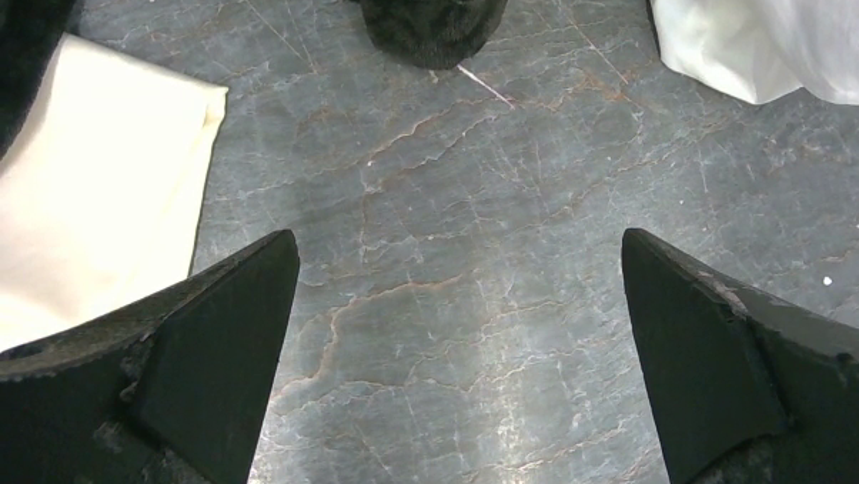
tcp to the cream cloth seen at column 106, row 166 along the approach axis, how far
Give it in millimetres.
Approx. 113 millimetres
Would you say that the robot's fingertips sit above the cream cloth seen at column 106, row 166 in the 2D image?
No
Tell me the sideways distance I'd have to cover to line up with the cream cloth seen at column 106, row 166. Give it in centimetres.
19.2 centimetres left
